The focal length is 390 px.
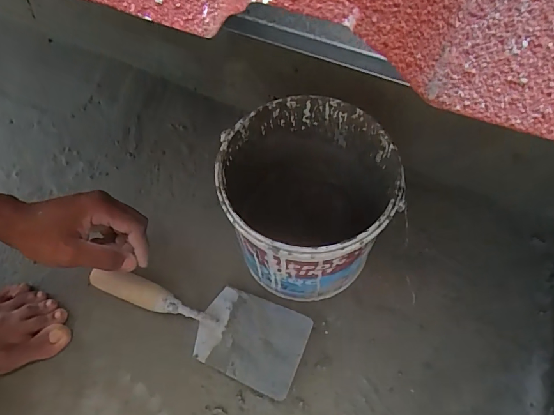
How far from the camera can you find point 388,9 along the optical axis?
97mm

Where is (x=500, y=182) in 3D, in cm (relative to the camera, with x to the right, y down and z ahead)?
(30.8, -3.4, 53.3)

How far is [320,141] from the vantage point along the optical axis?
474mm

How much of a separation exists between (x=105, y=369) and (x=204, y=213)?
0.234 metres

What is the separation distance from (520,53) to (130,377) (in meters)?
0.510

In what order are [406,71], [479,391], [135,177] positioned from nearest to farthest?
[406,71]
[479,391]
[135,177]

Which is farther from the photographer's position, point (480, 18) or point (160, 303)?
point (160, 303)

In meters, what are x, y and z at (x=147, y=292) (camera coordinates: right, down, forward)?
(-0.160, 0.105, 0.479)

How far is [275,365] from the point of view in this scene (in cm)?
43.7

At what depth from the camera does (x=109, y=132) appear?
2.098ft

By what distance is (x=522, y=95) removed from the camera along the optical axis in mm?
113

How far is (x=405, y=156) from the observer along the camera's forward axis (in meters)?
0.580

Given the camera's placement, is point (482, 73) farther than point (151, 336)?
No

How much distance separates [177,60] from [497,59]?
1.769ft

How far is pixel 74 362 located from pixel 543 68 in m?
0.560

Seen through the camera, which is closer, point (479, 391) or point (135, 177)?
point (479, 391)

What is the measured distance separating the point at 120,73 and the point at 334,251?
21.70 inches

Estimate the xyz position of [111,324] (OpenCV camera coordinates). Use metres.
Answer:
(-0.215, 0.152, 0.505)

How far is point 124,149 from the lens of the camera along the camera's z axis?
2.042 ft

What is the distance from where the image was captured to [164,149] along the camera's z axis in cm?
61.8

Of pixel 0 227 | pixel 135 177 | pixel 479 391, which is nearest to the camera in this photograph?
pixel 0 227

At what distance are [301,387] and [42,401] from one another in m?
0.316

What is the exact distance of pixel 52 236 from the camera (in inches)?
14.76
